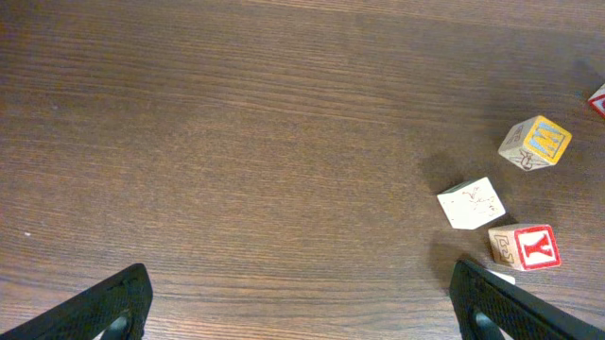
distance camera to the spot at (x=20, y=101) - 271 millimeters
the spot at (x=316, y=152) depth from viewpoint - 267 millimeters
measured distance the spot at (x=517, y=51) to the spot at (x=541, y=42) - 26 millimeters
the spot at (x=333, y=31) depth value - 288 millimeters
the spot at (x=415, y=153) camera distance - 269 millimeters
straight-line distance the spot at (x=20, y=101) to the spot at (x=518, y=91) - 452 millimeters
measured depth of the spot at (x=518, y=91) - 280 millimeters
